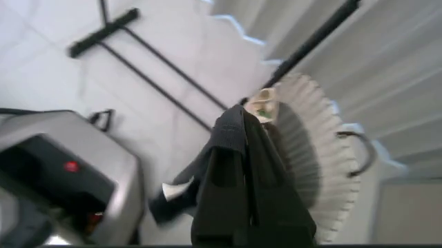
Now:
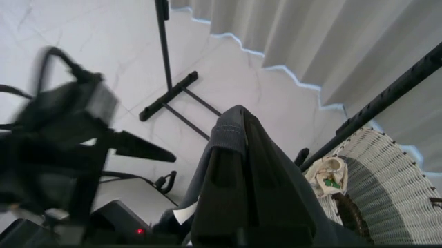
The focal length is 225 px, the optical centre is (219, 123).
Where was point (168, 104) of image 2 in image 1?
[105, 42]
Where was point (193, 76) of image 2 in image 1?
[134, 14]
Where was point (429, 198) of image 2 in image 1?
[337, 132]
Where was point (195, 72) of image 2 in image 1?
[136, 9]
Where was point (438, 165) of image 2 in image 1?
[348, 117]
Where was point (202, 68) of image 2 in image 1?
[144, 5]
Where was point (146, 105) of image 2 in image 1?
[76, 40]
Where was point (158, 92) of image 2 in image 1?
[90, 26]
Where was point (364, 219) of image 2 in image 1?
[289, 156]
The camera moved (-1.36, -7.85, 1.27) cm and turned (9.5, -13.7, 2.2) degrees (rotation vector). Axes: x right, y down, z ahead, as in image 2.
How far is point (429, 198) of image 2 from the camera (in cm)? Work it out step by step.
Same point in image 1: (337, 132)
Lens distortion: too large to triangulate
Depth by eye ≈ 59.2 cm
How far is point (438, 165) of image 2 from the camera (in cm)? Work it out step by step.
Same point in image 1: (348, 117)
Lens distortion: too large to triangulate
Depth by eye ≈ 105.6 cm
